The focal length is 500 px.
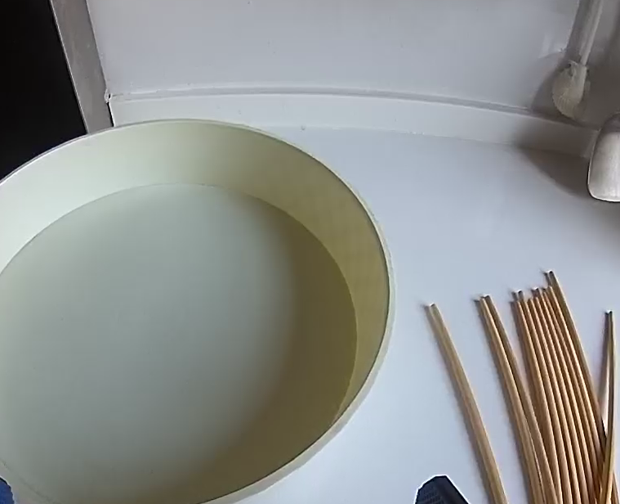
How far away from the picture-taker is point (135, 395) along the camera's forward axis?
0.882ft

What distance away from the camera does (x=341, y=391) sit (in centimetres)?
28.5

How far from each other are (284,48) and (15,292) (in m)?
0.32

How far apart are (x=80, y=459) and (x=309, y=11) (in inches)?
15.81

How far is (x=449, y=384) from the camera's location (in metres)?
0.32

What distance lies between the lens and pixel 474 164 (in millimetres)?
491

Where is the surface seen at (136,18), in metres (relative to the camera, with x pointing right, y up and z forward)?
(-0.145, 0.219, 0.405)

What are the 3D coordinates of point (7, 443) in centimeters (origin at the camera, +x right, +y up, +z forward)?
(-17.4, -10.7, 23.6)

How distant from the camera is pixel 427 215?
0.43 m

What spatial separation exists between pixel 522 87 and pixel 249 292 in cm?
37.7

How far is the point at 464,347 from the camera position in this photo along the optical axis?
13.55 inches

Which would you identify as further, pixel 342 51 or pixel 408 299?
pixel 342 51

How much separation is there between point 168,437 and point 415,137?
38.6cm

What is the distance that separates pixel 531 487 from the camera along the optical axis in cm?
27.7

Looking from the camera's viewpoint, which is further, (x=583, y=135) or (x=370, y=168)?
(x=583, y=135)

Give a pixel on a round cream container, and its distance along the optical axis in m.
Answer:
[149,314], 0.307 m

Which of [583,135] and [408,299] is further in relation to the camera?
[583,135]

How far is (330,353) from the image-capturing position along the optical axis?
30.1cm
